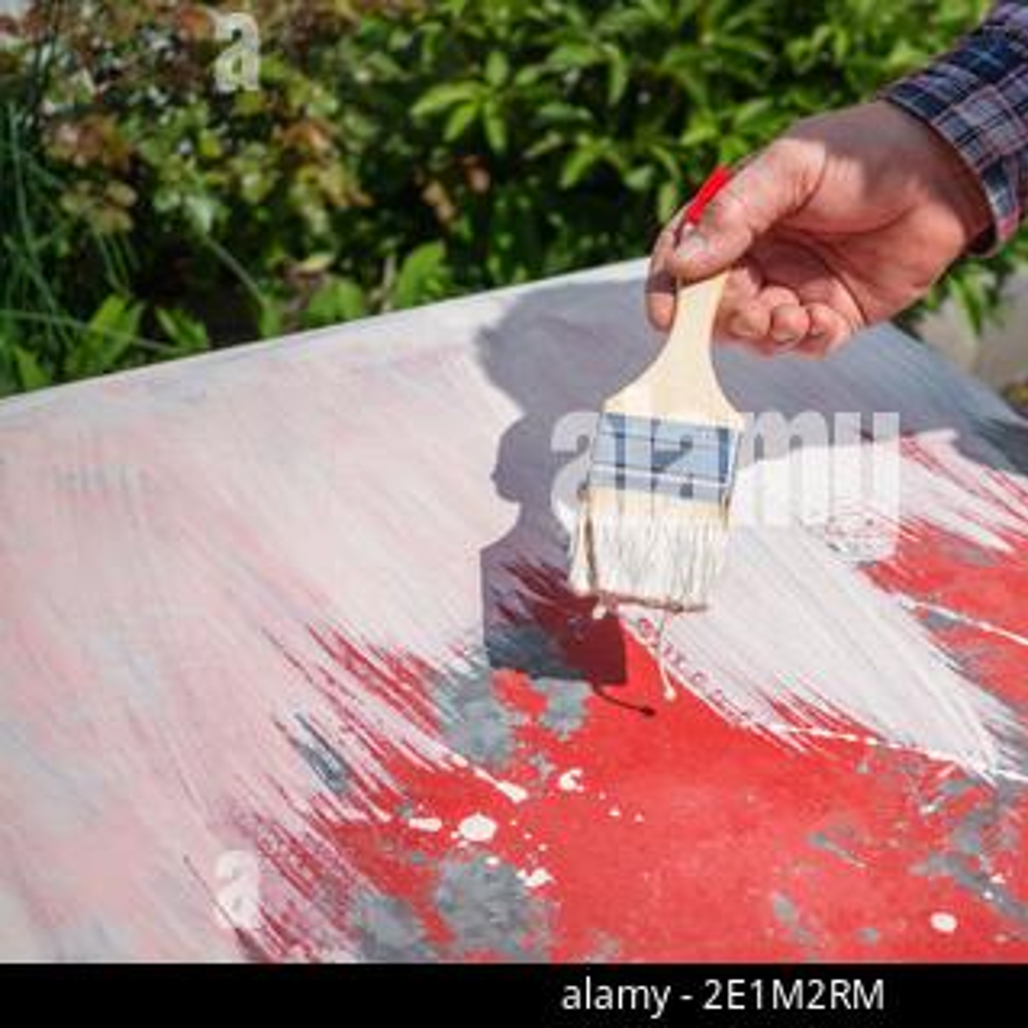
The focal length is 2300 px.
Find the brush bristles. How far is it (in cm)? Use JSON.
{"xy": [649, 549], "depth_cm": 95.5}
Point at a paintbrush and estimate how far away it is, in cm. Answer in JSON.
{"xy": [662, 465], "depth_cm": 97.4}
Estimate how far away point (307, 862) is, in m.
0.91
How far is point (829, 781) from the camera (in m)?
0.97
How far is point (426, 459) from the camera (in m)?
1.10
